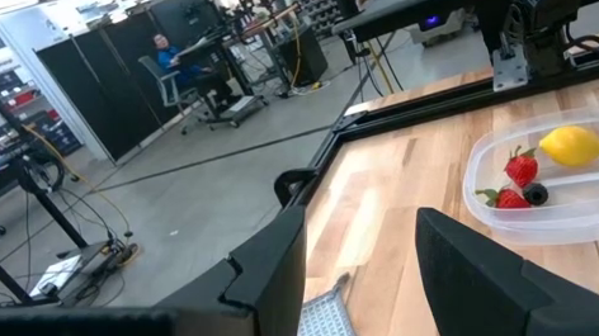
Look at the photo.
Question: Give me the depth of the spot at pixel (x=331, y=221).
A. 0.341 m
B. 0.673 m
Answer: B.

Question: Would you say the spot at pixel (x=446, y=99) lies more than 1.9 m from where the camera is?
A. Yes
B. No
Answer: B.

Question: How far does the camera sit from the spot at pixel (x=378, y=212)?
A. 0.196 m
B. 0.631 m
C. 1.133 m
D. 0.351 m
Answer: B.

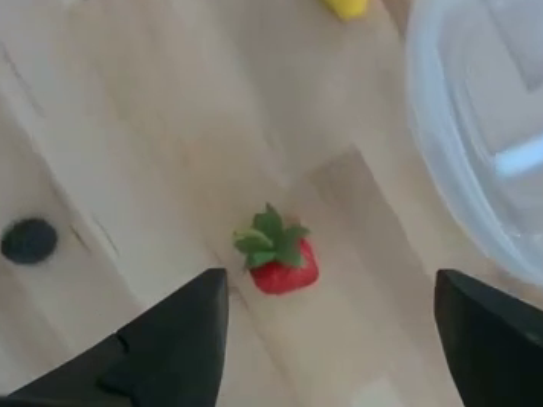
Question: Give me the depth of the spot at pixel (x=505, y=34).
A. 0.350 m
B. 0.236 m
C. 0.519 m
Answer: B.

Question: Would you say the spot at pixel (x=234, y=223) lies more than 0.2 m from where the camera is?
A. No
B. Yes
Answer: B.

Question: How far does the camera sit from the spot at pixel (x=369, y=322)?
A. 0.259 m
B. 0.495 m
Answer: A.

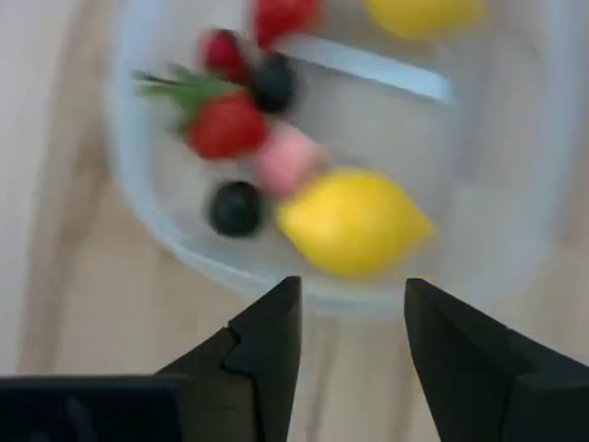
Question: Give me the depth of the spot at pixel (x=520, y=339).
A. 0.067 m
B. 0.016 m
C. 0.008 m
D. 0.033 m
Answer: A.

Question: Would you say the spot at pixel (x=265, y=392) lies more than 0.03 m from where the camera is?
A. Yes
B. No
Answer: A.

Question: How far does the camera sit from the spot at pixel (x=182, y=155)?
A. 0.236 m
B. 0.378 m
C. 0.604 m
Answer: A.

